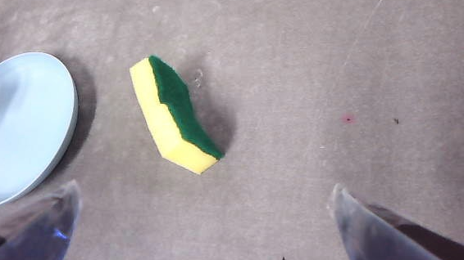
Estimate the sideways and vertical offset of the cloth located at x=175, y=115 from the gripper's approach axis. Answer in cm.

Left by 2.8 cm, then down by 3.4 cm.

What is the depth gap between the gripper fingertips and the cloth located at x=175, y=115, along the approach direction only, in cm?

17.9 cm.

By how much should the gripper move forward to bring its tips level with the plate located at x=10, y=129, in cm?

31.3 cm.

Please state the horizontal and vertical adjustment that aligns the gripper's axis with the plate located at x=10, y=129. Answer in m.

Left by 0.245 m, then down by 0.101 m.

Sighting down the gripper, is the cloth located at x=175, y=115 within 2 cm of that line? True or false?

False.

